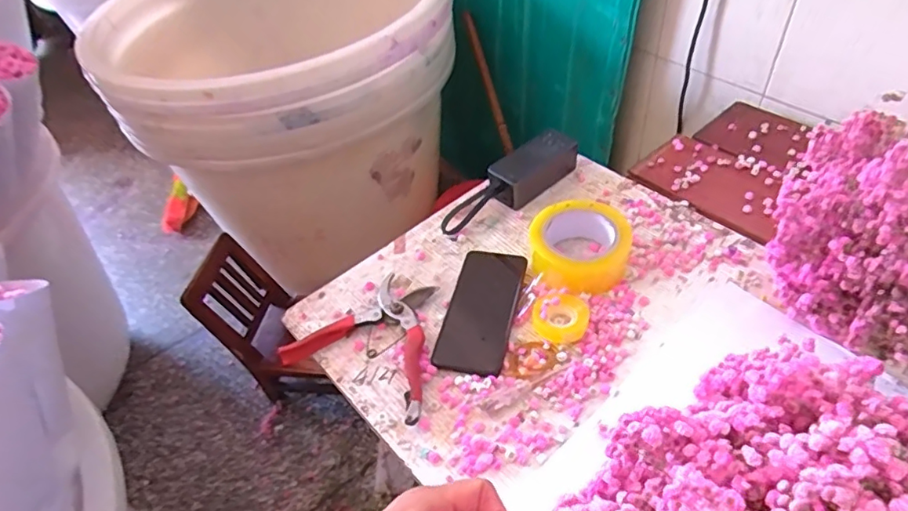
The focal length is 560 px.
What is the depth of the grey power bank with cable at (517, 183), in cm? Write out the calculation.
Edges: (440, 229), (576, 142)
Actual size parallel to the image plane ≈ 21.6 cm
Apparent size = √((576 - 440)² + (229 - 142)²) = 161 px
Depth = focal length × actual size / apparent size = 560 × 21.6 / 161 = 75.1 cm
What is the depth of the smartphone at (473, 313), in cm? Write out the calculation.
Edges: (492, 252), (462, 373)
Actual size parallel to the image plane ≈ 14.2 cm
Apparent size = √((492 - 462)² + (373 - 252)²) = 125 px
Depth = focal length × actual size / apparent size = 560 × 14.2 / 125 = 63.6 cm
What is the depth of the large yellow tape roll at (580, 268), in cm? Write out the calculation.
Edges: (528, 244), (632, 244)
Actual size parallel to the image plane ≈ 12.2 cm
Apparent size = 632 - 528 = 104 px
Depth = focal length × actual size / apparent size = 560 × 12.2 / 104 = 65.7 cm
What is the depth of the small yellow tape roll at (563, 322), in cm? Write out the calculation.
Edges: (530, 319), (589, 319)
Actual size parallel to the image plane ≈ 6.4 cm
Apparent size = 589 - 530 = 59 px
Depth = focal length × actual size / apparent size = 560 × 6.4 / 59 = 60.7 cm
